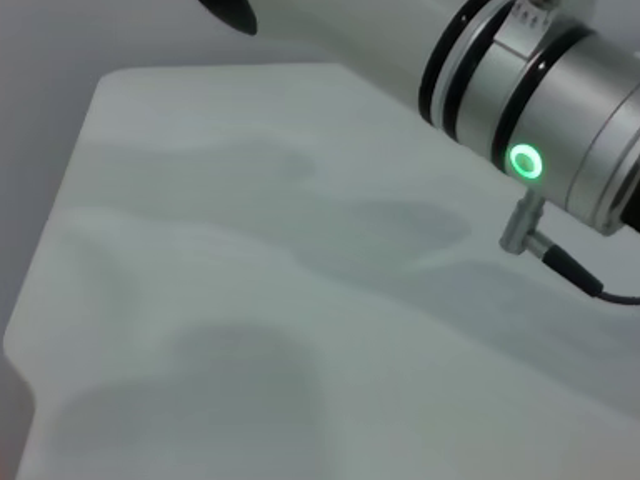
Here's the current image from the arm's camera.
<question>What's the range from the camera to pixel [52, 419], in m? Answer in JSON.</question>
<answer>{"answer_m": 0.426}</answer>
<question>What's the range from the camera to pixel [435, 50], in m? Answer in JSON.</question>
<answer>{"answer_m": 0.390}</answer>
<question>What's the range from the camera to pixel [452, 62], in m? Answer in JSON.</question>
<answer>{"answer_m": 0.388}</answer>
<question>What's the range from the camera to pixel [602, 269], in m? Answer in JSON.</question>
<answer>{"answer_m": 0.533}</answer>
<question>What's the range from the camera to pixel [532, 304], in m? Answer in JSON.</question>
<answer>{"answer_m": 0.502}</answer>
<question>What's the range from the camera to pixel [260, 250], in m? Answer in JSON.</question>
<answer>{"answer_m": 0.560}</answer>
